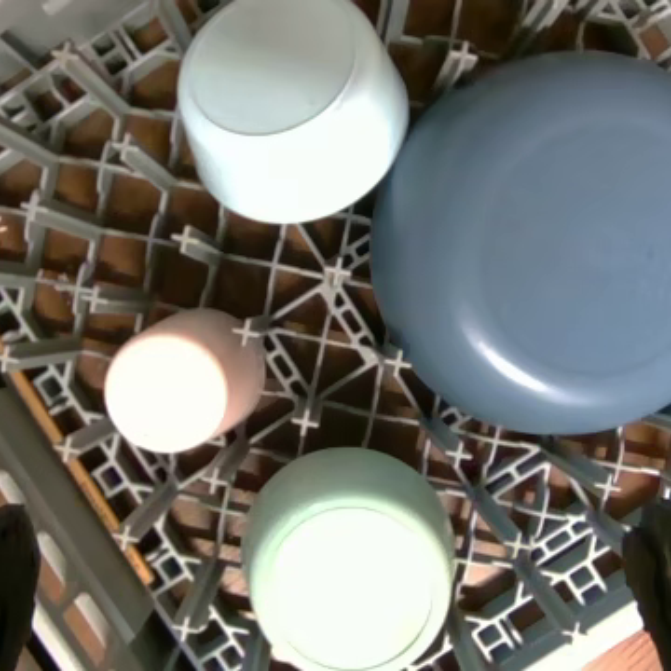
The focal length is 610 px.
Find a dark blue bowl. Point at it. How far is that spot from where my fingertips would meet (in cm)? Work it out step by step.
Where the fingertips would meet: pixel (321, 555), depth ≈ 9.5 cm
Dark blue bowl: pixel (571, 215), depth ≈ 27.3 cm
Ahead = object depth − fingertip depth = 27.3 − 9.5 = 17.8 cm
Right of the fingertips ≈ 11.3 cm
Down from the fingertips ≈ -8.8 cm
Straight-line distance = √(ahead² + right² + down²) = √(17.8² + 11.3² + (-8.8)²) = 22.8 cm
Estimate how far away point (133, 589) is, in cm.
36.3
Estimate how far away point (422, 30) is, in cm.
36.3
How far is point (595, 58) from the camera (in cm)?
27.7
